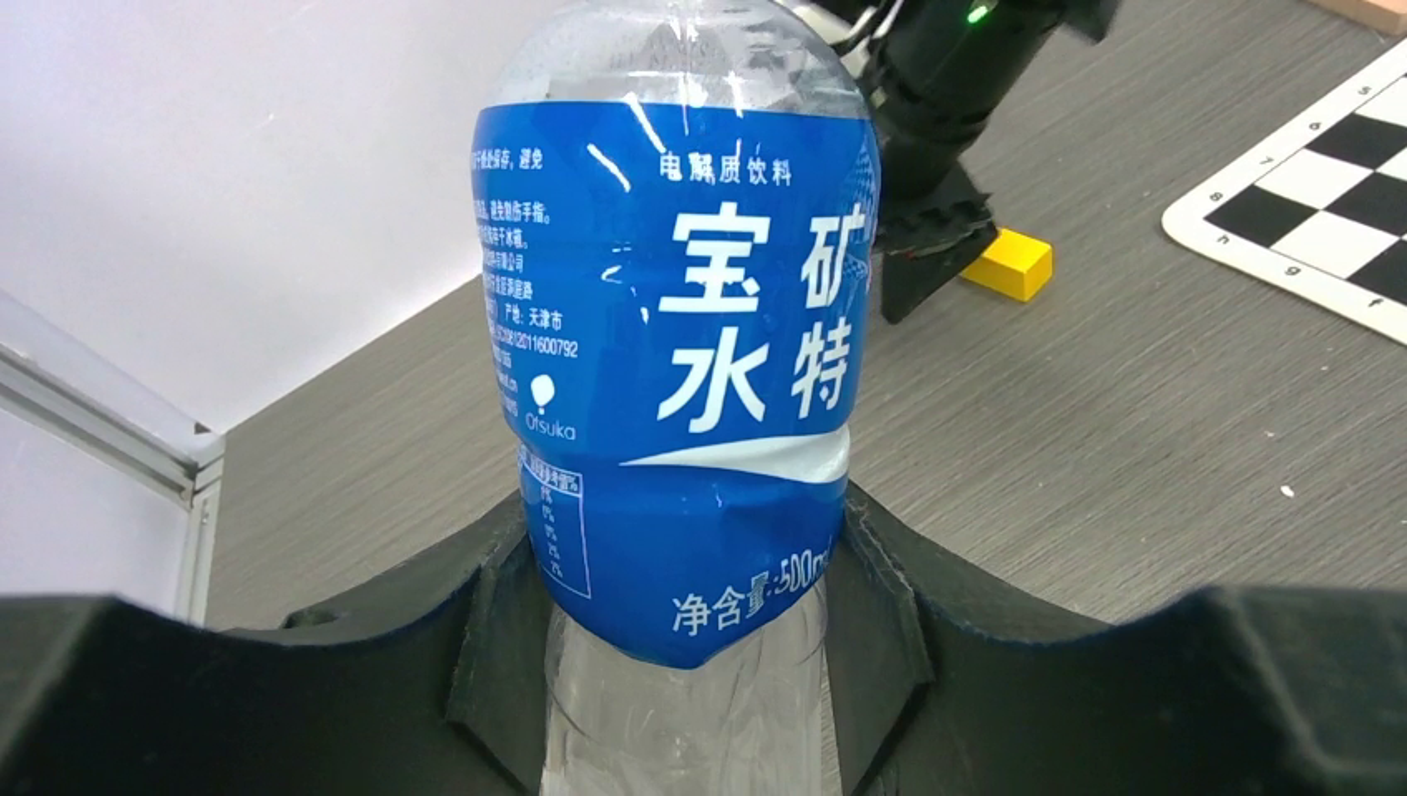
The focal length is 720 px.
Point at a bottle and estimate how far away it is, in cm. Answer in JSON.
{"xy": [676, 153], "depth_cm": 7.8}
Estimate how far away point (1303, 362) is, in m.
0.333
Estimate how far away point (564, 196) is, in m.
0.080
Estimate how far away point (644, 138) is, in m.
0.078
